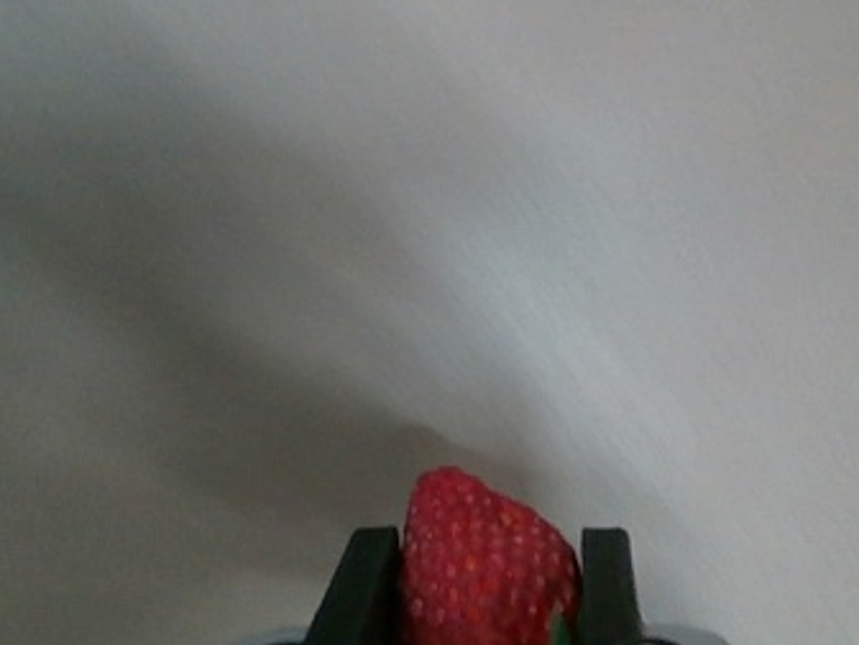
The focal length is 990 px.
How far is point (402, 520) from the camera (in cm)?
17.2
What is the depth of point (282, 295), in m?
0.166
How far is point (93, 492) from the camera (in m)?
0.160
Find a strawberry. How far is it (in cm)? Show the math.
Position in the image: (481, 589)
Endpoints: (400, 595), (581, 595)
Size in pixels = 581 - 400 = 181 px
Physical size: about 2.6 cm
Depth = focal length * physical size / size in pixels = 990 * 2.6 / 181 = 14.2 cm
